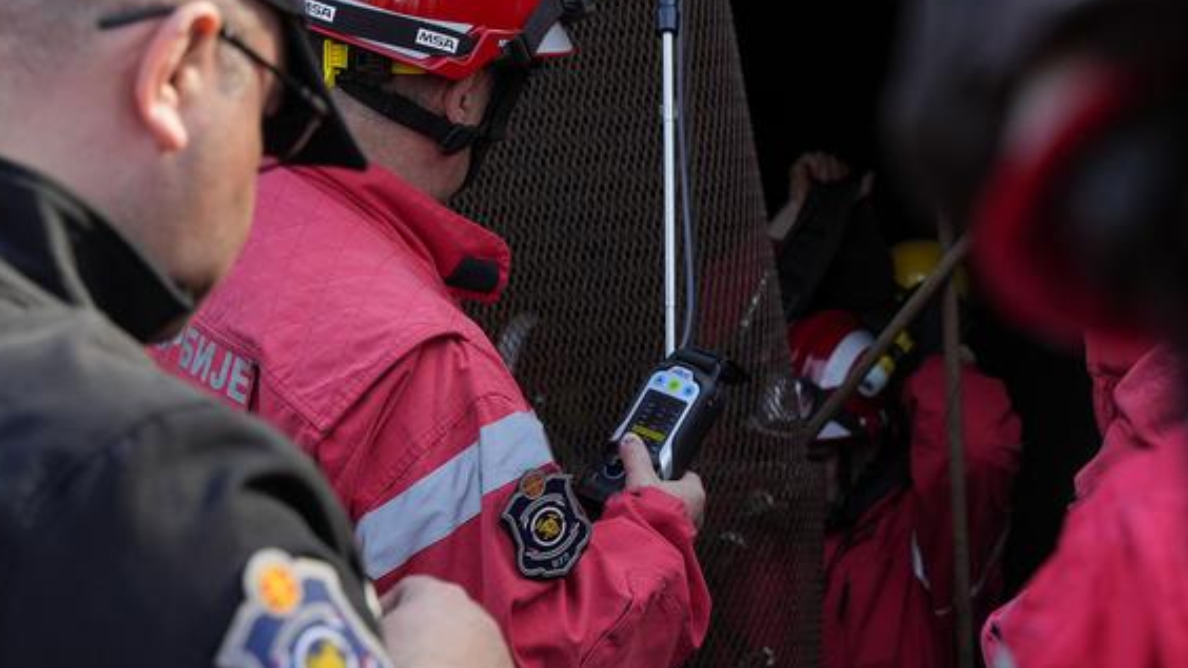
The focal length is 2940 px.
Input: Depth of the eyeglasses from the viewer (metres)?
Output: Approx. 1.61m
